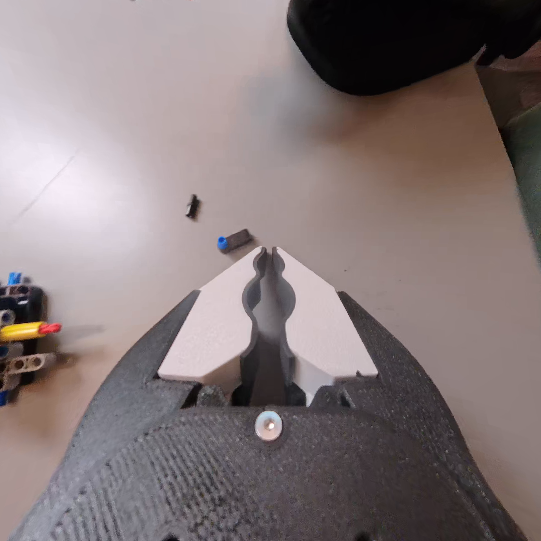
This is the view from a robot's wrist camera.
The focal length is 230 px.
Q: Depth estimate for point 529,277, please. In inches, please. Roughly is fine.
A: ~7in
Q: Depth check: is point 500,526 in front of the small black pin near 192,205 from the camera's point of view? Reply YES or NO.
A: YES
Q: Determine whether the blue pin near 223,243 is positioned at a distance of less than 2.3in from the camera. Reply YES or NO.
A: NO
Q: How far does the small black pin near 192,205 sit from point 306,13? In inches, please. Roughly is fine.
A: ~8in
